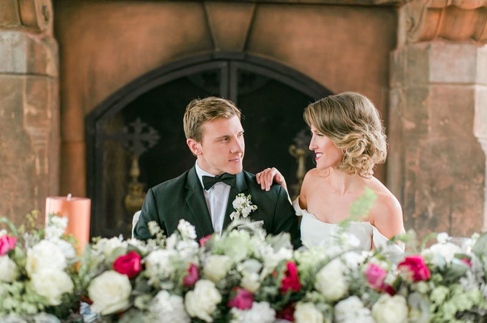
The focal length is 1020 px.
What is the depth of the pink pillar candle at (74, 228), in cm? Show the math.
Endpoints: (78, 196), (78, 254)
True span ≈ 14.4 cm
Apparent span = 254 - 196 = 58 px
Distance from the camera = focal length × true span / apparent span = 1020 × 14.4 / 58 = 253.2 cm
